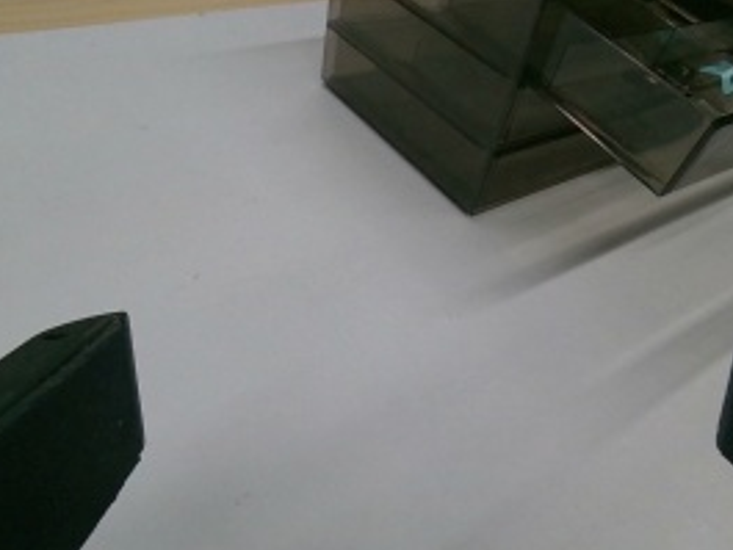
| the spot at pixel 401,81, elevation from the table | 3.7 centimetres |
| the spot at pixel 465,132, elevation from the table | 3.7 centimetres |
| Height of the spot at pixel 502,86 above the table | 6.6 centimetres |
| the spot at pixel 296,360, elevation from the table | 0.0 centimetres |
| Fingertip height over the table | 9.2 centimetres |
